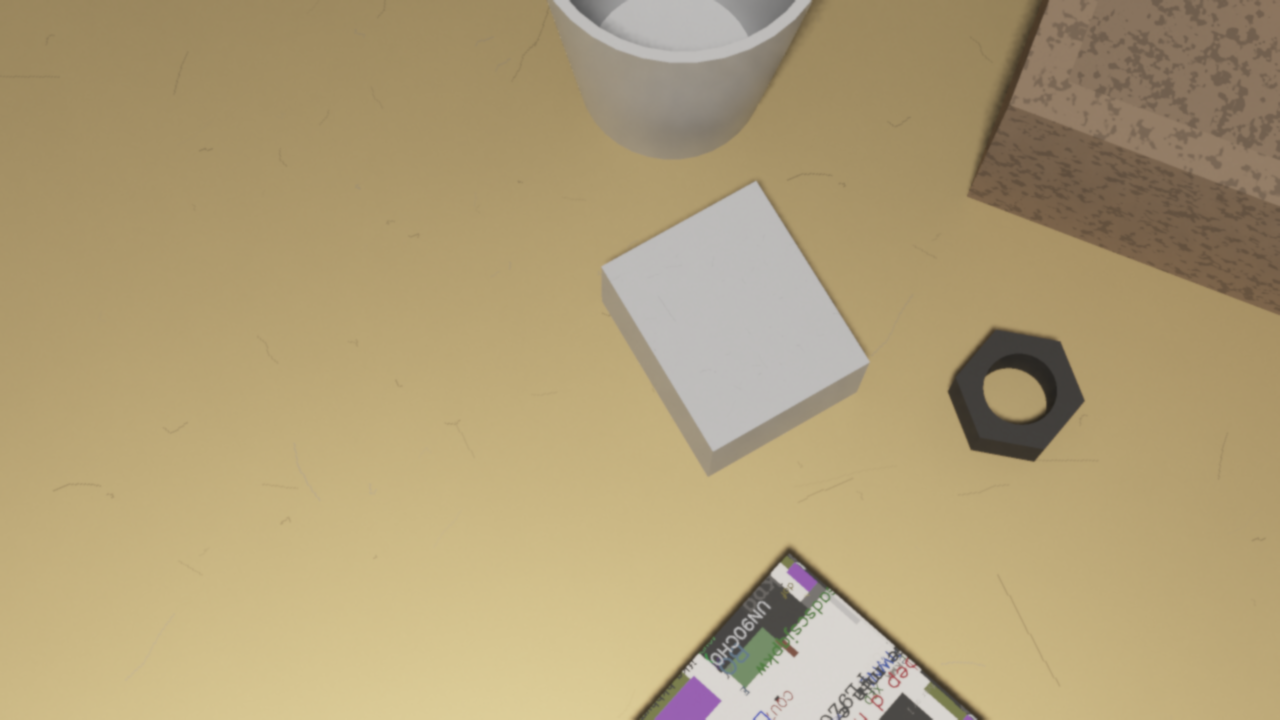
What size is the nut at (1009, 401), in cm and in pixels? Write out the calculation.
True size ≈ 4.0 cm
Opposite edges: (970, 449), (1060, 341)
Size in the image = √((1060 - 970)² + (449 - 341)²) = 141 px
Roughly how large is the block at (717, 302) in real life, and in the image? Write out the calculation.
True size ≈ 6.6 cm
Opposite edges: (672, 227), (793, 427)
Size in the image = √((793 - 672)² + (427 - 227)²) = 234 px
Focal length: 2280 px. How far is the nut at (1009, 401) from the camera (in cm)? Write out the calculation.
Depth = focal length · true size / size in the image = 2280 · 4.0 / 141 = 64.7 cm
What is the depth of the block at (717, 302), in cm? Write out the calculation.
Depth = focal length · true size / size in the image = 2280 · 6.6 / 234 = 64.3 cm
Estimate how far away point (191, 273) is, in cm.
66.6
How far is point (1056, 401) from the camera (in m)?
0.642
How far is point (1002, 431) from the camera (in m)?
0.640
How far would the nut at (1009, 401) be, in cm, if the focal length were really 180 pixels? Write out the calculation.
Depth = focal length · true size / size in the image = 180 · 4.0 / 141 = 5.1 cm
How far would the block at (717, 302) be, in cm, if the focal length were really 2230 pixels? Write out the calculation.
Depth = focal length · true size / size in the image = 2230 · 6.6 / 234 = 62.9 cm
